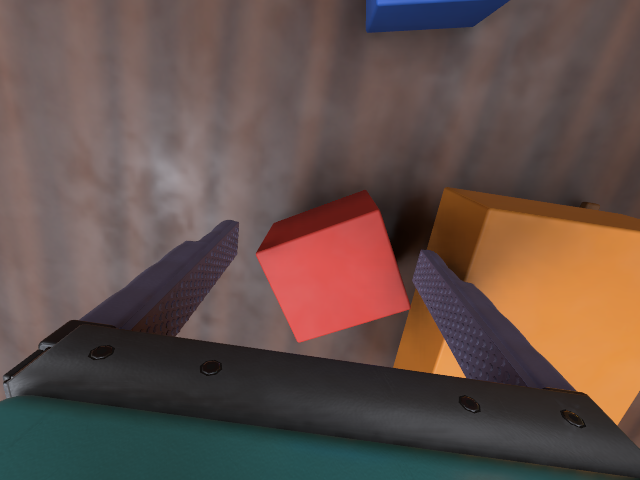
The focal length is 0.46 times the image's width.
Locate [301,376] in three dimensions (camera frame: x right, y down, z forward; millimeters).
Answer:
(-4, 31, 70)

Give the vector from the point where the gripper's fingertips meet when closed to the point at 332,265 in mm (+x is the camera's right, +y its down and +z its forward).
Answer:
(3, 10, 5)

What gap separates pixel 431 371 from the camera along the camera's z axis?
0.208 m

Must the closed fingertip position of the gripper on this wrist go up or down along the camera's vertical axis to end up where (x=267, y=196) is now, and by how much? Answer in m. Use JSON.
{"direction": "up", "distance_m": 0.047}

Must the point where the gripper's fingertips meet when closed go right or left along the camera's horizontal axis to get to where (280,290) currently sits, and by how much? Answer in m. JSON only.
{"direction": "left", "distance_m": 0.034}

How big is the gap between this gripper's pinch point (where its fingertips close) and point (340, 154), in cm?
9.7

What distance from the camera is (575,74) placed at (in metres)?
0.237

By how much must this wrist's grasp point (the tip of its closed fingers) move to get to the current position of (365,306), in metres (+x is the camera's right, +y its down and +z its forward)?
(0.028, 0.040, 0.016)

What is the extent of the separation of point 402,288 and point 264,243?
0.343 ft

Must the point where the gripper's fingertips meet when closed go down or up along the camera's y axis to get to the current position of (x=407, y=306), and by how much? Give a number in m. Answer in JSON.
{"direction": "down", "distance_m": 0.040}

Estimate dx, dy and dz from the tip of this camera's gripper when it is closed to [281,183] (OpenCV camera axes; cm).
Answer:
(-3.9, -5.8, 6.2)

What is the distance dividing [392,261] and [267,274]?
0.287ft

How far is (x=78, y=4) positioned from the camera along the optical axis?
230mm

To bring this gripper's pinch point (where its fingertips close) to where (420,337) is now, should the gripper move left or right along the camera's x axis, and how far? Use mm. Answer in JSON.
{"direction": "right", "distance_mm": 71}

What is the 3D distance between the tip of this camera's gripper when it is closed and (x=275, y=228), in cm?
6.7

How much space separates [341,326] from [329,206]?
0.097 metres

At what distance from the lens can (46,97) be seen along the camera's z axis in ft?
0.825

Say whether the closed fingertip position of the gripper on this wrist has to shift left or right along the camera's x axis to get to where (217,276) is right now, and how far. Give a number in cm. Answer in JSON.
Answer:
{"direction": "left", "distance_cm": 6.2}

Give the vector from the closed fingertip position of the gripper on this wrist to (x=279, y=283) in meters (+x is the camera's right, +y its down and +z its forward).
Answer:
(-0.034, 0.023, 0.011)

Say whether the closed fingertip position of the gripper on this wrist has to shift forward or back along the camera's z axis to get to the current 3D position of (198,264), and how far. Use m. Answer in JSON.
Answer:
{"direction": "back", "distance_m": 0.068}
